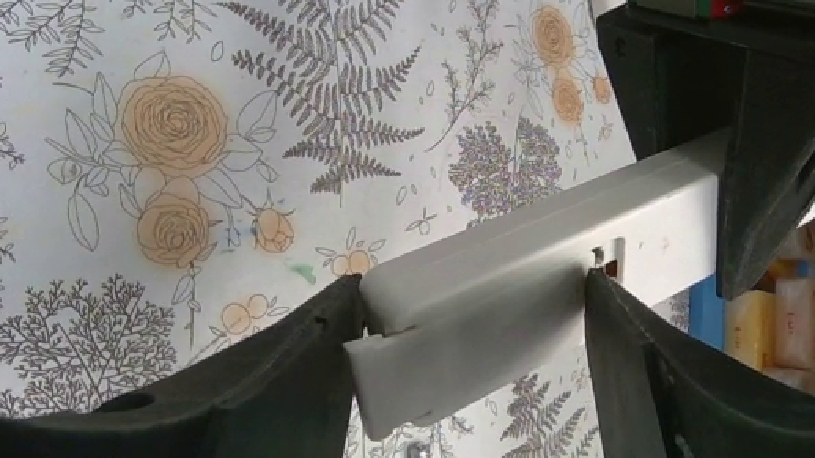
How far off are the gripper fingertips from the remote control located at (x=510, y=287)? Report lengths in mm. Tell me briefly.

The remote control located at (x=510, y=287) is located 18 millimetres from the end effector's fingertips.

